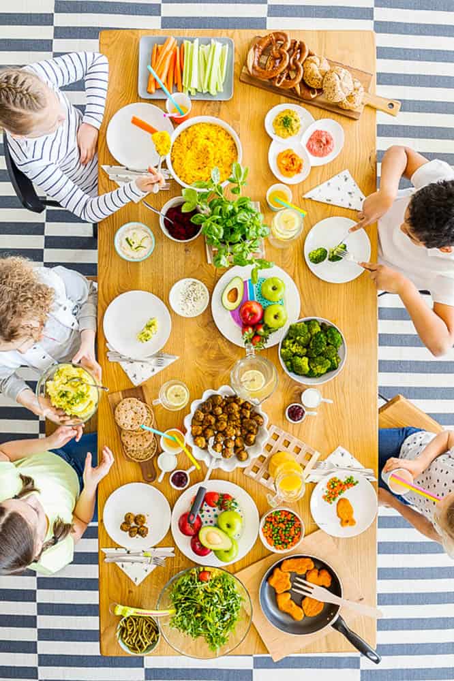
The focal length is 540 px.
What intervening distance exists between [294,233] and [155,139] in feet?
2.04

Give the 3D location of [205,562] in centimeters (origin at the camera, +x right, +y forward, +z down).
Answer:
(-8, 204, 84)

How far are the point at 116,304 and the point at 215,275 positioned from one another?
0.40 meters

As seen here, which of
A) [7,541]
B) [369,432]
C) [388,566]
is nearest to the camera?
[7,541]

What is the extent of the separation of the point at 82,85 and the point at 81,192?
1191 mm

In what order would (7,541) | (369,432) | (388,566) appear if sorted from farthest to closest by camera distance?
(388,566)
(369,432)
(7,541)

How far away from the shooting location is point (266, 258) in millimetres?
2115

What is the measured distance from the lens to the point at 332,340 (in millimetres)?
2008

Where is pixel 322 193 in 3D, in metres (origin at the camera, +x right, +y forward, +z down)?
(0.38, 2.13, -0.58)

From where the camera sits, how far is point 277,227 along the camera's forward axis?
2068 millimetres

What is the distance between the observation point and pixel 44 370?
2.24m

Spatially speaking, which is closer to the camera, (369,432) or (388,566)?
(369,432)

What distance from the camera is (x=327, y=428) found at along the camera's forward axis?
2.09 meters

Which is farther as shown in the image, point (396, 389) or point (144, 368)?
point (396, 389)

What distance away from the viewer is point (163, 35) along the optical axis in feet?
6.98

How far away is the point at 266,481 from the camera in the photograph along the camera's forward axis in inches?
81.0

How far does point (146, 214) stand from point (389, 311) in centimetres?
160

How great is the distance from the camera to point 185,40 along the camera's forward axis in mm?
2121

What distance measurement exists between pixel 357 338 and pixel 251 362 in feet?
1.42

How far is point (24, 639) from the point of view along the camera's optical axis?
3025 millimetres

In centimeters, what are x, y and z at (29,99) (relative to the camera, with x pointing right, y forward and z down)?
(-70, 191, -85)

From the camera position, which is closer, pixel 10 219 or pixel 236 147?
pixel 236 147

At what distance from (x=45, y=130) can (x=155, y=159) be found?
417 mm
